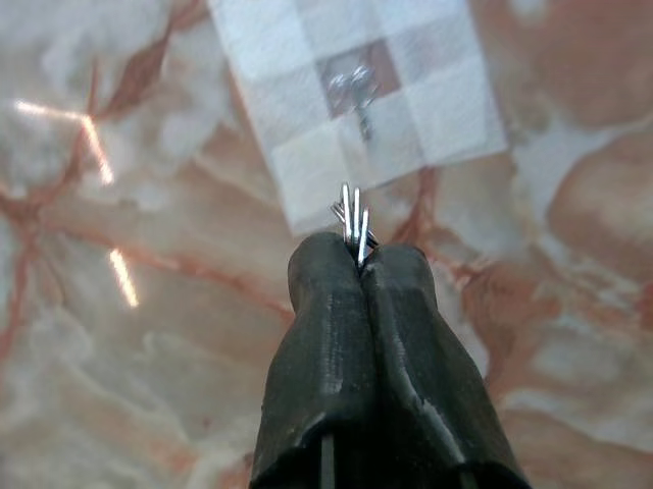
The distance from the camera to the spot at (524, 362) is 21 centimetres.
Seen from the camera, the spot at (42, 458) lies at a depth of 25 centimetres.
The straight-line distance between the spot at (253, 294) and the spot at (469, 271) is 11 centimetres.
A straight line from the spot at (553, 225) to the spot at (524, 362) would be 7 centimetres long.
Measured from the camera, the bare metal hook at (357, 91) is 18 centimetres away.
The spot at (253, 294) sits 21 centimetres from the camera.
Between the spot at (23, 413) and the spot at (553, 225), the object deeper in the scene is the spot at (23, 413).
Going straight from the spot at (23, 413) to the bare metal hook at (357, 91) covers 26 centimetres.
